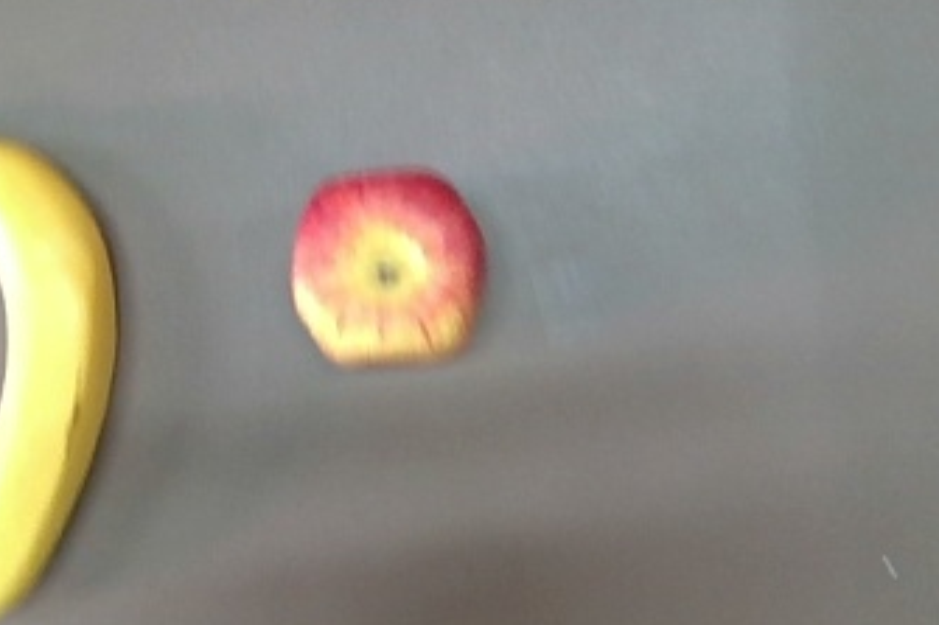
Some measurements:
To tow the apple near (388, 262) farther from the banana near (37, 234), which way should the robot drag it, right or left? right
With the least rotation, the arm should get the banana off the edge of the image. Should the camera yaw right or left? right
